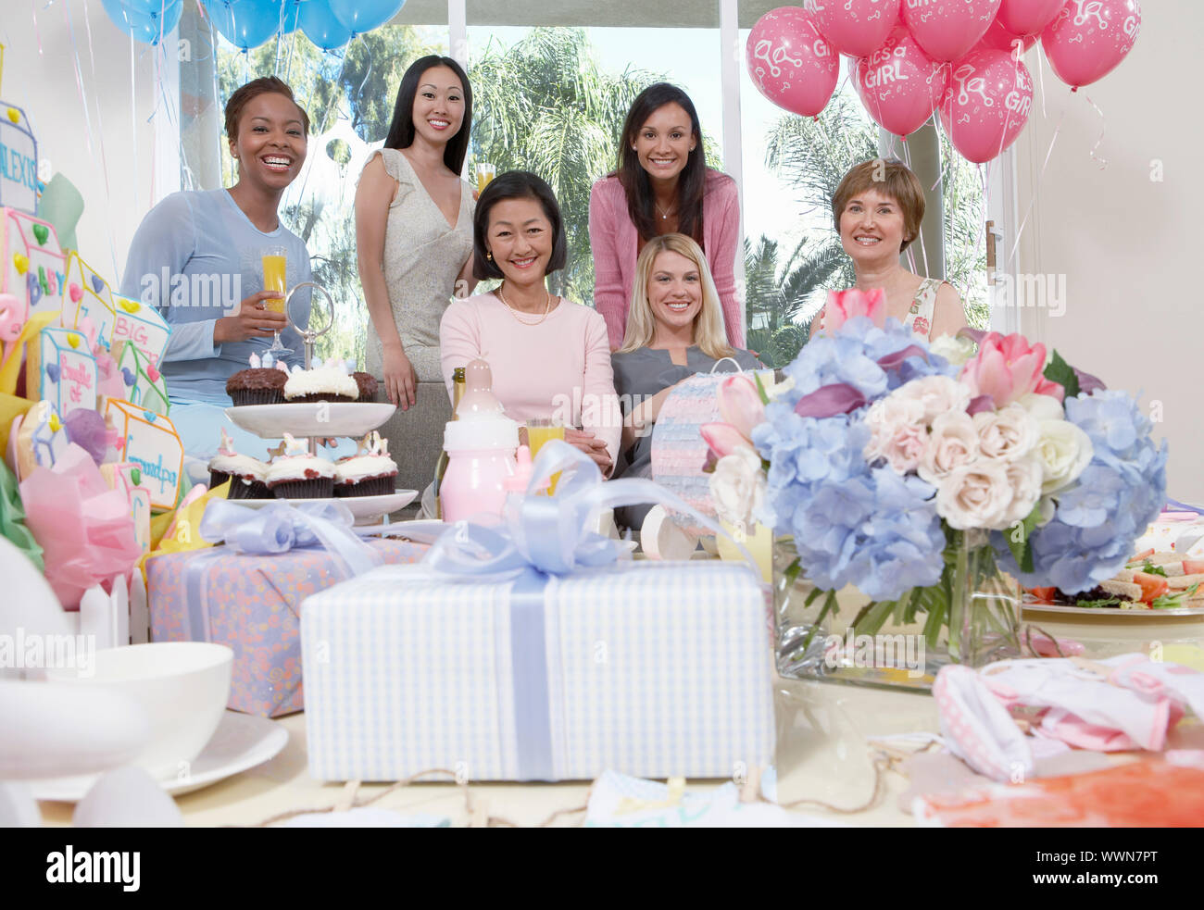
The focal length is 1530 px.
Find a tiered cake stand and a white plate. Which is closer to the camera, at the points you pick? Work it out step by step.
Tiered cake stand: at (323, 424), depth ~ 176.3 cm
White plate: at (205, 769), depth ~ 103.7 cm
Compare the depths: 103.7 < 176.3
Closer: white plate
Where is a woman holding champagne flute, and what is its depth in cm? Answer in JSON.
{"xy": [227, 264], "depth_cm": 331.9}
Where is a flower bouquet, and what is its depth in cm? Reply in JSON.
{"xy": [934, 479], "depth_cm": 109.5}
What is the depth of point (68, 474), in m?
1.164
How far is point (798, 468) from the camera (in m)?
1.118
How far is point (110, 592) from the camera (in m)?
1.194
